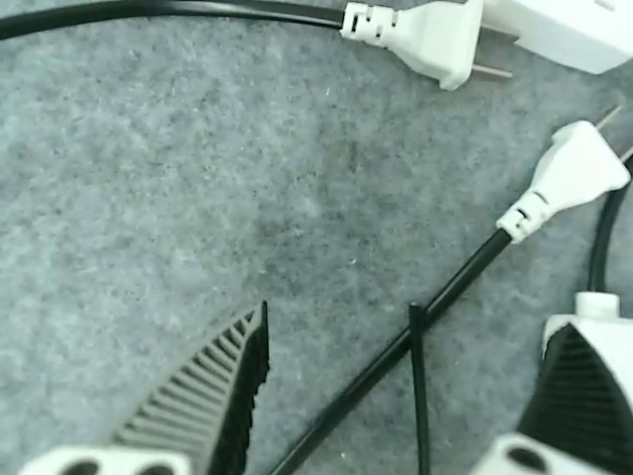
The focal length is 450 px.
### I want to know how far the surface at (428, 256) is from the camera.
14.0cm

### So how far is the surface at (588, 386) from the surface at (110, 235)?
12.5cm

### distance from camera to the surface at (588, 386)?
8.5cm

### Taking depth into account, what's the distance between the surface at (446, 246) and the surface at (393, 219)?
1.9cm

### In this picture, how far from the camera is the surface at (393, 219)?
13.9cm

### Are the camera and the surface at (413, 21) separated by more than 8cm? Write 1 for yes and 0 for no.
1

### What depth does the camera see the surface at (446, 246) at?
14.1cm

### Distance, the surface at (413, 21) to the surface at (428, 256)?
6.9cm

